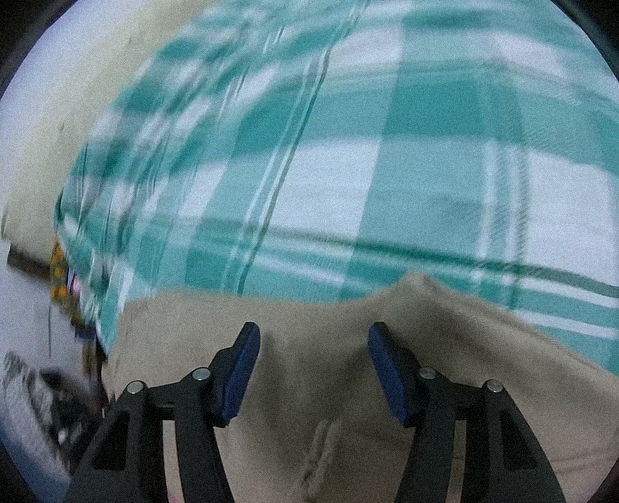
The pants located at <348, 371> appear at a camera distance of 0.104m.
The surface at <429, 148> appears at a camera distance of 0.120m.
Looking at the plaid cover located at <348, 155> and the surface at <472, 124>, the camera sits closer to the surface at <472, 124>.
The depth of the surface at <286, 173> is 0.178m.
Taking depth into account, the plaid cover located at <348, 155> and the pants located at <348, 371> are 0.135m apart.
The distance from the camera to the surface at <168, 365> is 0.152m.
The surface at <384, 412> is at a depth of 0.089m.
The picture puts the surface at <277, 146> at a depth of 0.192m.
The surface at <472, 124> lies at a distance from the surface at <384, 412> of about 0.170m.
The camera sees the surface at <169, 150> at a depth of 0.346m.
